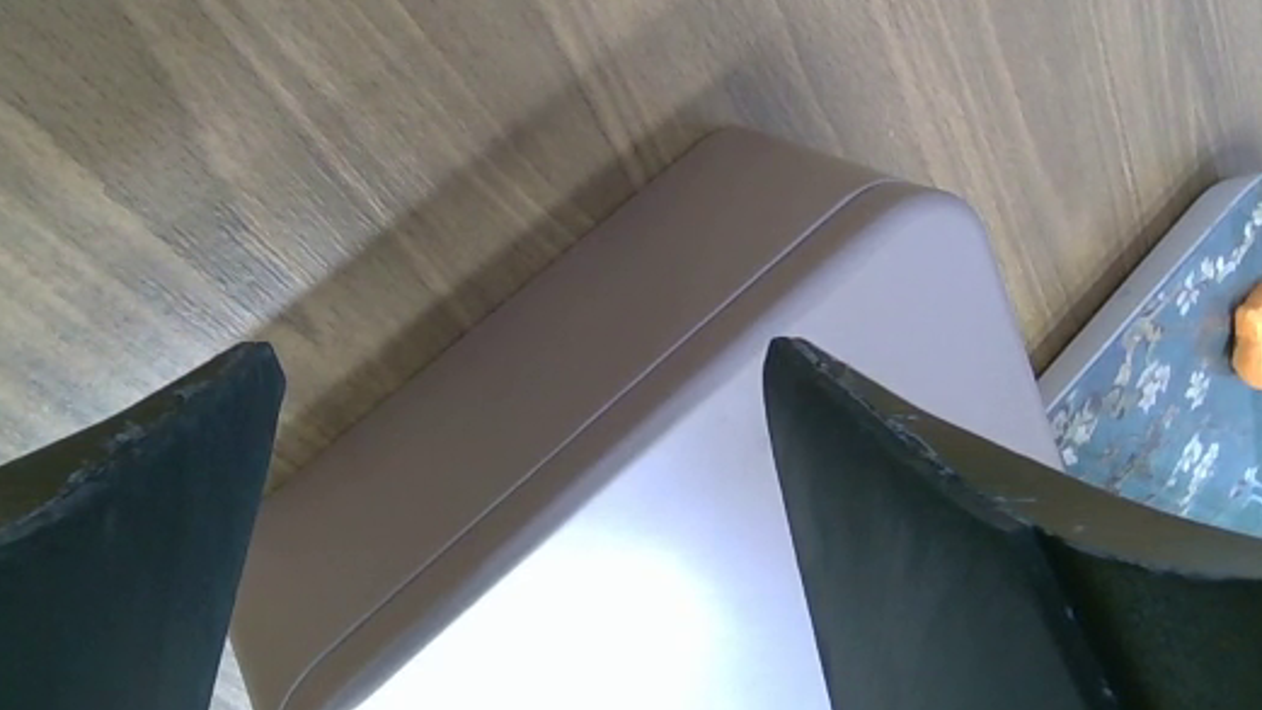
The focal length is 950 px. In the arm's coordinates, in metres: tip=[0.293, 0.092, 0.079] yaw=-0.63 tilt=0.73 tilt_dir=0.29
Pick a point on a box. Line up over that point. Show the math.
Box: pixel (715, 512)
Where the gripper would land: (367, 244)
Error right in the image ≈ 0.046 m
Error up in the image ≈ -0.044 m
Image right, in the arm's axes = (cos(yaw), sin(yaw)) = (cos(-0.63), sin(-0.63)) = (0.808, -0.589)
Image up, in the arm's axes = (-sin(yaw), cos(yaw)) = (0.589, 0.808)
Move = error right × image right + error up × image up = 0.046 × (0.808, -0.589) + (-0.044) × (0.589, 0.808) = (0.011, -0.063) m
New position = tip + move = (0.293, 0.092) + (0.011, -0.063) = (0.304, 0.029) m
Distance to move = √(0.011² + (-0.063)²) = 0.064 m
Lined up already (within 0.02 m)? 0.064 ≥ 0.02, so no
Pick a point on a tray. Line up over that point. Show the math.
Tray: pixel (1200, 393)
Where the gripper would land: (367, 244)
Error right in the image ≈ 0.394 m
Error up in the image ≈ -0.137 m
Image right, in the arm's axes = (cos(yaw), sin(yaw)) = (cos(-0.63), sin(-0.63)) = (0.808, -0.589)
Image up, in the arm's axes = (-sin(yaw), cos(yaw)) = (0.589, 0.808)
Move = error right × image right + error up × image up = 0.394 × (0.808, -0.589) + (-0.137) × (0.589, 0.808) = (0.238, -0.343) m
New position = tip + move = (0.293, 0.092) + (0.238, -0.343) = (0.531, -0.251) m
Distance to move = √(0.238² + (-0.343)²) = 0.417 m
Lined up already (within 0.02 m)? 0.417 ≥ 0.02, so no
